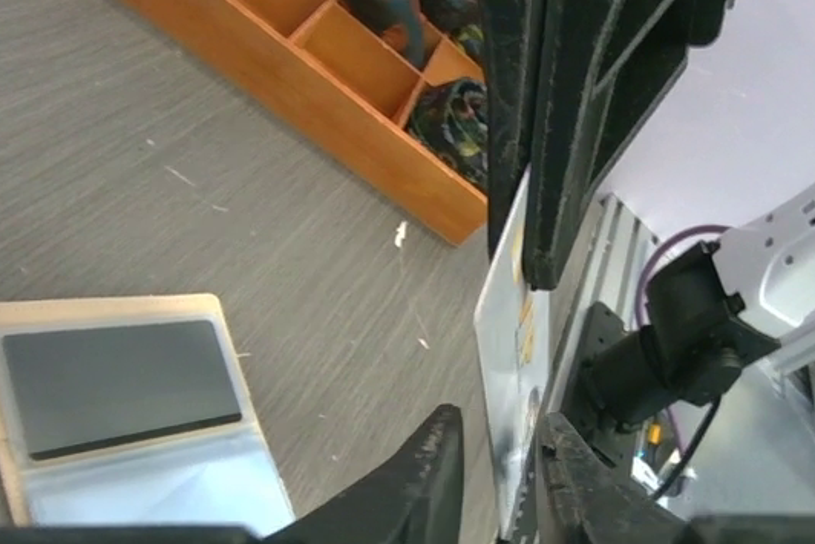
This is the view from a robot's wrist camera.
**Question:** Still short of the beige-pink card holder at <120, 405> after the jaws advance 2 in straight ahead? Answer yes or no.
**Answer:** yes

